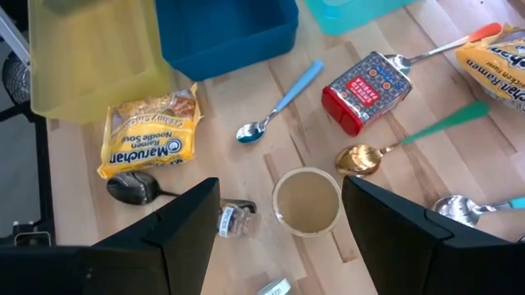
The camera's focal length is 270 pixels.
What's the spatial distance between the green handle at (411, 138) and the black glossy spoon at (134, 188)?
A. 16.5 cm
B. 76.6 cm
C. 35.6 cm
C

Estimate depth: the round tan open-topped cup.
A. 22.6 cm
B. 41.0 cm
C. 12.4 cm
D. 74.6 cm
A

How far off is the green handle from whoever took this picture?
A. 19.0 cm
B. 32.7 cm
B

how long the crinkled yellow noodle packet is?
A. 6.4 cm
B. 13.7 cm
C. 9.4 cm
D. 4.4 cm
B

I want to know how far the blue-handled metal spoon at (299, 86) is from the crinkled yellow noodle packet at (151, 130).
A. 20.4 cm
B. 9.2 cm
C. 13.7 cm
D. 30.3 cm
A

